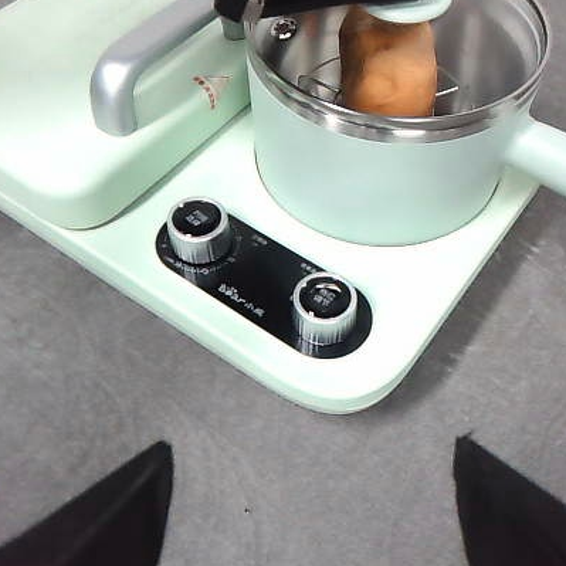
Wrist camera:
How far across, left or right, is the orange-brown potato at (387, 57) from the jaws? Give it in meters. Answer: 0.038 meters to the right
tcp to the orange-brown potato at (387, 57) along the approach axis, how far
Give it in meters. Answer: 0.249 meters
